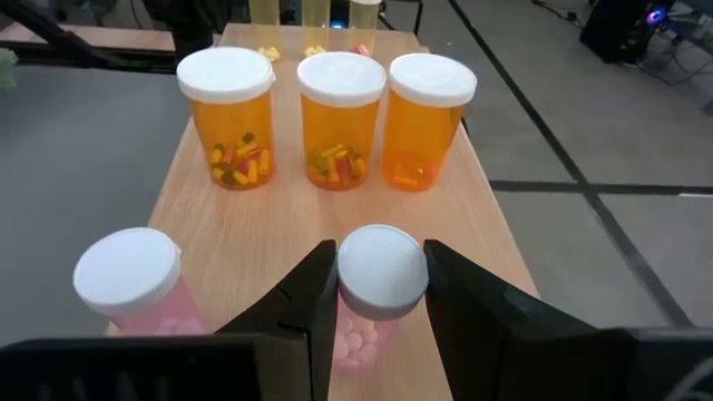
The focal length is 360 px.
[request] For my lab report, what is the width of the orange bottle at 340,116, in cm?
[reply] roughly 3.9 cm
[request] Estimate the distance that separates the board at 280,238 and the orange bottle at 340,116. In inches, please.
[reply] roughly 2.8 in
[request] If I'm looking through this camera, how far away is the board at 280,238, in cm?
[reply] roughly 19.3 cm
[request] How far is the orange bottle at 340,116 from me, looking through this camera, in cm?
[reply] roughly 18.4 cm
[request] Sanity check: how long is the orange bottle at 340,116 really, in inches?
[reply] roughly 3.1 in
